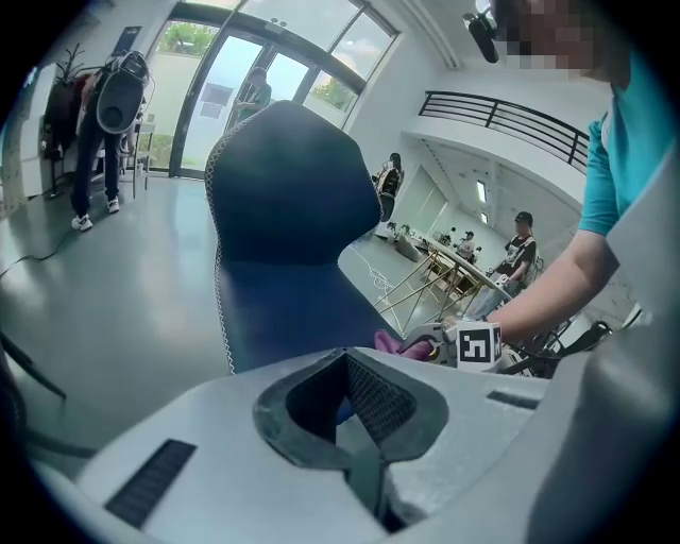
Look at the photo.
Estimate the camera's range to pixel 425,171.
159.2 in
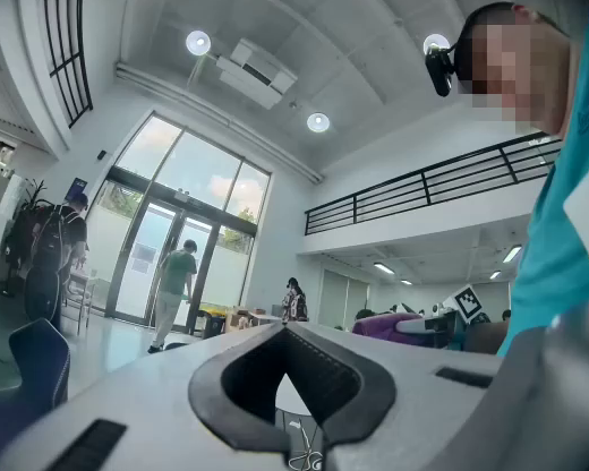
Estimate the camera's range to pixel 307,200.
205.6 in
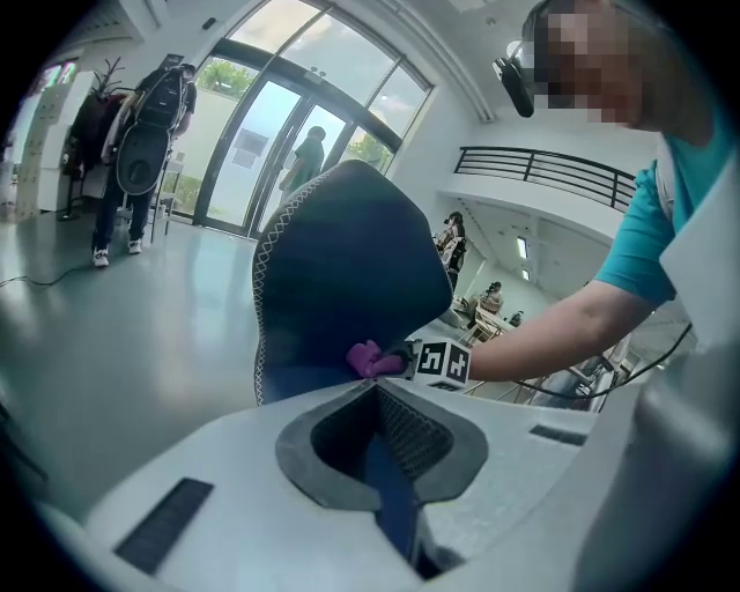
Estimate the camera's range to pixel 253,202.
85.1 in
